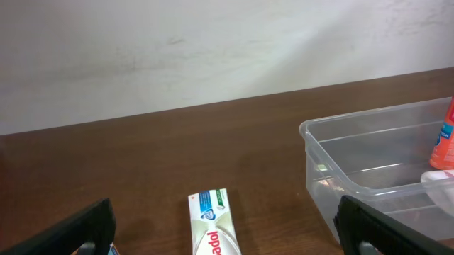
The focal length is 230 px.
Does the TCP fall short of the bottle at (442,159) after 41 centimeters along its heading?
No
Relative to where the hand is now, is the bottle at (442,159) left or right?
right
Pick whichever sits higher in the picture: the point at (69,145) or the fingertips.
The point at (69,145)
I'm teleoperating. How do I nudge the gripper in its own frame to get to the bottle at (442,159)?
29.7 centimeters right, then 10.5 centimeters down, then 19.4 centimeters forward
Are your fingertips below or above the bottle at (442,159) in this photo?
Below
